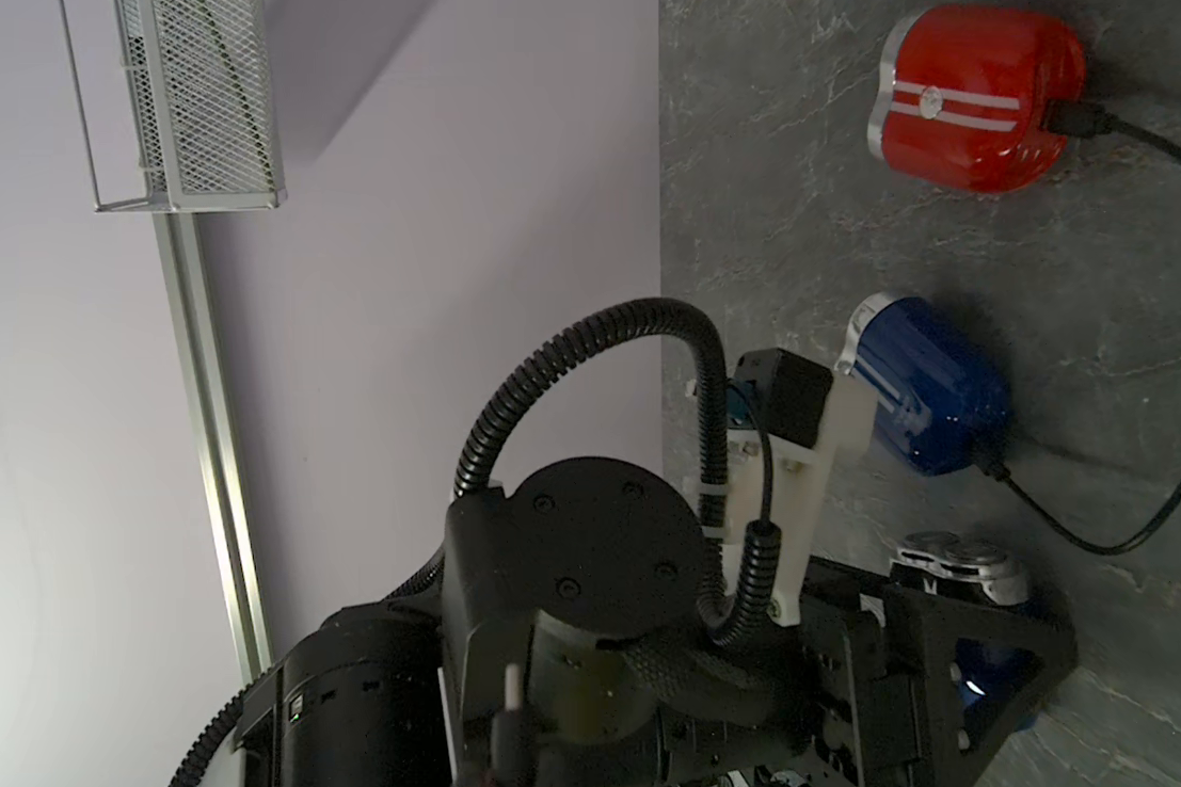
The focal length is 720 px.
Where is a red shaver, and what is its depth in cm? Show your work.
Pixel: (969, 94)
Edge pixels: (878, 76), (1050, 111)
Apparent size = √((1050 − 878)² + (111 − 76)²) = 176 px
Real size ≈ 6.1 cm
Distance = focal length × real size / apparent size = 720 × 6.1 / 176 = 25.0 cm
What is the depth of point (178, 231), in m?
0.559
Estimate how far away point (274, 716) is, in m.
0.232
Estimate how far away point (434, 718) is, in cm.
21.2
